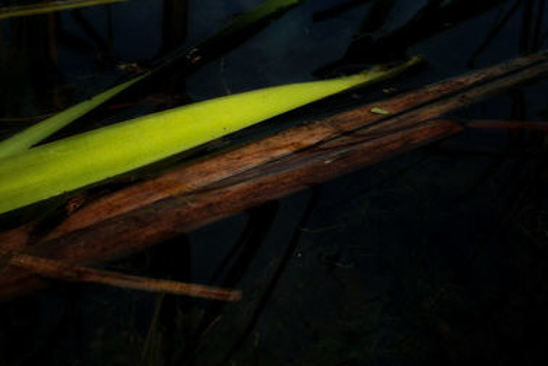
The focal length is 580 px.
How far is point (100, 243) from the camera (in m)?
0.306
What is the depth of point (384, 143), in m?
0.387
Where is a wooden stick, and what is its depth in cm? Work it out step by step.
Location: (121, 278)
Endpoints: (10, 260), (239, 298)
Size in the image = √((239 − 10)² + (298 − 260)²) = 232 px
Actual size ≈ 12.1 cm
Depth = focal length × actual size ÷ size in the image = 580 × 12.1 ÷ 232 = 30.2 cm
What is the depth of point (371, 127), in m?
0.398
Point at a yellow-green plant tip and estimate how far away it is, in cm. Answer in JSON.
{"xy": [35, 132], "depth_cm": 33.2}
